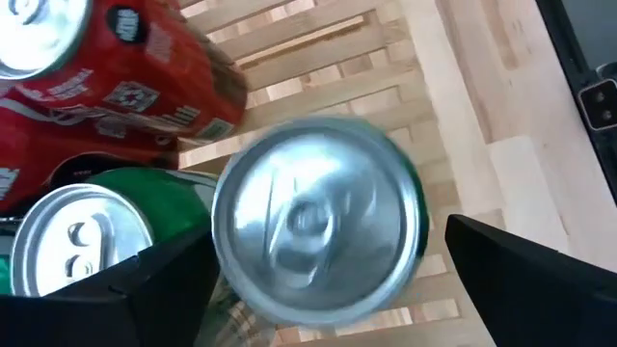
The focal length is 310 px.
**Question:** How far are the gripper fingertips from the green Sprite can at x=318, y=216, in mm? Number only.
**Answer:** 31

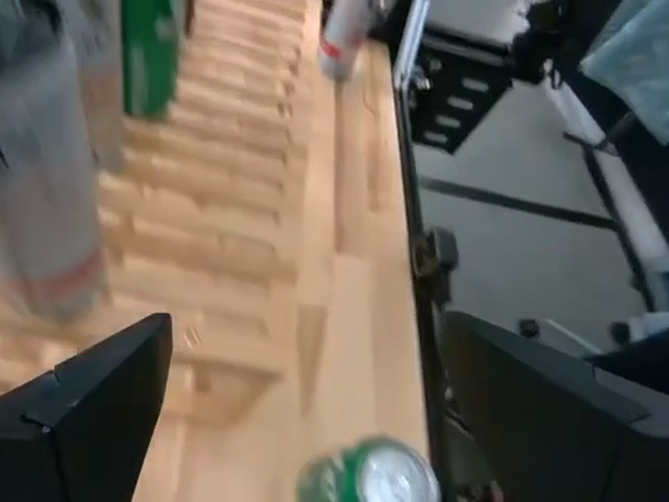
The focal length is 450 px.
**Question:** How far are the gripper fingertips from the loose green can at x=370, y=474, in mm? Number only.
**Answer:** 223

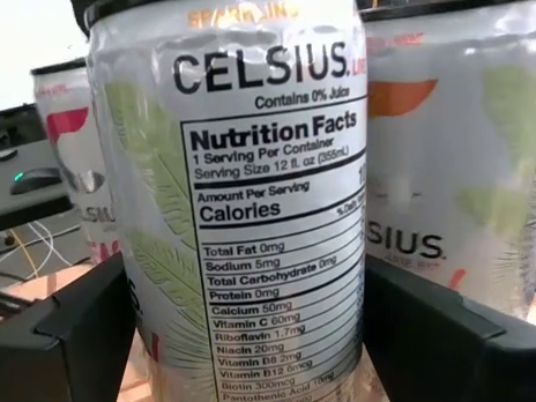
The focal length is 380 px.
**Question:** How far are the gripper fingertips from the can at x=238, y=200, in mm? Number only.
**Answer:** 50

